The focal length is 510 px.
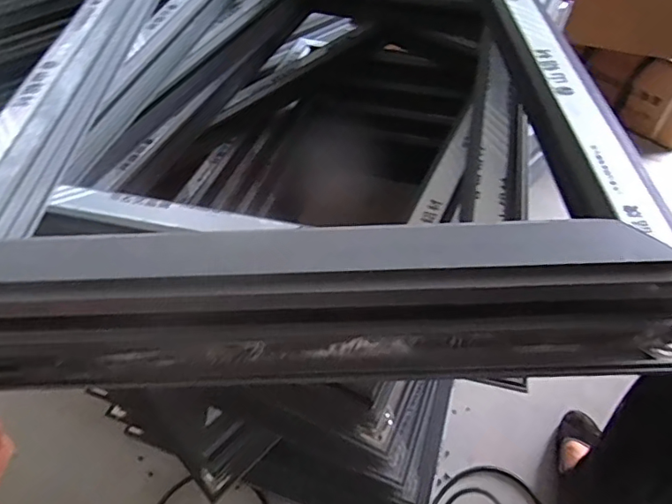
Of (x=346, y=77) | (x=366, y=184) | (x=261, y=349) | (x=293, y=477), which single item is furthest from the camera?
(x=366, y=184)

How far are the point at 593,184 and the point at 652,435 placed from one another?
0.62m

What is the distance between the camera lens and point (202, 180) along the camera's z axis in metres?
0.92

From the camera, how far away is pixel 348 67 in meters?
1.18

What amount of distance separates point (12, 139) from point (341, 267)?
287 millimetres

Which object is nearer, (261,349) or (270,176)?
(261,349)

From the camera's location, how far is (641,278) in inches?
11.55

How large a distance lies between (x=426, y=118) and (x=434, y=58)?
15.3cm

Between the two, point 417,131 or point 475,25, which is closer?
point 475,25

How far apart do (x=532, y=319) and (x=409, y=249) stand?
0.09 meters

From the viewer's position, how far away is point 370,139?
1304 mm

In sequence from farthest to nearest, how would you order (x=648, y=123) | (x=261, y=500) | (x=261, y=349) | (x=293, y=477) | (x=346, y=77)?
(x=648, y=123) → (x=346, y=77) → (x=261, y=500) → (x=293, y=477) → (x=261, y=349)

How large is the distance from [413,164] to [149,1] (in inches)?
32.23

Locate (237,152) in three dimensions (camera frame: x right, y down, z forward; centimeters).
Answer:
(-19.6, -20.3, 100.2)

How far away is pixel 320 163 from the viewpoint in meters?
1.33

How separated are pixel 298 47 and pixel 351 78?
14.9 centimetres

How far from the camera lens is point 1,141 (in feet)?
1.28

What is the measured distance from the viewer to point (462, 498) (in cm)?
91.8

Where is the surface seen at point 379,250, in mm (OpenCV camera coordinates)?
(26, -3, 306)

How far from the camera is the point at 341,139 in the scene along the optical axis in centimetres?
130.0

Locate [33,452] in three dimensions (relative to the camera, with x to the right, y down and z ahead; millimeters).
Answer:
(-544, 353, 976)

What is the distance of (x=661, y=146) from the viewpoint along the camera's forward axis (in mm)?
1555

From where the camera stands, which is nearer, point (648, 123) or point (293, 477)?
point (293, 477)
